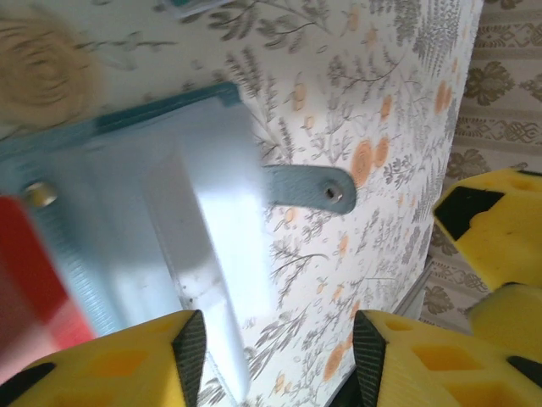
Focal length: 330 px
**Can you tell how far the surface at (x=22, y=248) is from the camera? Reply in plain English.**
Looking through the camera, the surface at (x=22, y=248) is about 8.0 centimeters away.

**Is the narrow blue strap at (x=309, y=186) nearer than 6.5 centimeters to the camera or not? Reply YES or NO.**
NO

**Which is closer: the surface at (x=40, y=320), the surface at (x=345, y=242)? Reply in plain English.**
Of the surface at (x=40, y=320) and the surface at (x=345, y=242), the one in front from the camera's view is the surface at (x=40, y=320).

**How far back from the lens is the surface at (x=465, y=137)? Reply in plain English.**
The camera depth at the surface at (x=465, y=137) is 56.8 centimeters.

**Straight-line distance, the narrow blue strap at (x=309, y=186) to the surface at (x=161, y=129)? Reply in plain English.**
As the crow flies, the narrow blue strap at (x=309, y=186) to the surface at (x=161, y=129) is 7.0 centimeters.

**What is the Euclidean distance between the surface at (x=112, y=379) and the surface at (x=40, y=320)? Reply in plain English.**
The distance from the surface at (x=112, y=379) to the surface at (x=40, y=320) is 4.5 centimeters.

**Please tell me whether the surface at (x=112, y=379) or the surface at (x=274, y=206) is farther from the camera. Reply in plain English.**
Of the pair the surface at (x=112, y=379) and the surface at (x=274, y=206), the one farther out is the surface at (x=274, y=206).

**Roughly how far is the surface at (x=274, y=206) from the surface at (x=22, y=248) in the actual scene? Reply in plain English.**
Between the surface at (x=274, y=206) and the surface at (x=22, y=248), the distance is 11.9 centimeters.

